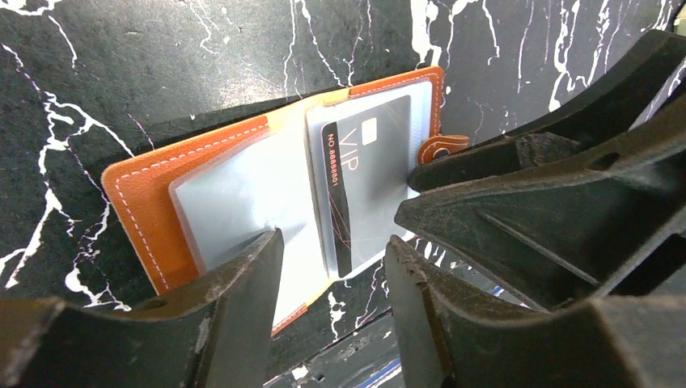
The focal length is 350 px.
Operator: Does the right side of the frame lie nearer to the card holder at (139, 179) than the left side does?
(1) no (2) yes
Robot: (1) no
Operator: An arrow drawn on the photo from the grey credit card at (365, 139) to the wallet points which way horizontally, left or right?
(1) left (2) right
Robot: (1) left
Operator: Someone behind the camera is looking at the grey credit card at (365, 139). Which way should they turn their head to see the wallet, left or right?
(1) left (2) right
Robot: (1) left
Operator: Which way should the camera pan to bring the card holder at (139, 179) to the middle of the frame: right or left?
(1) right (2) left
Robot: (2) left
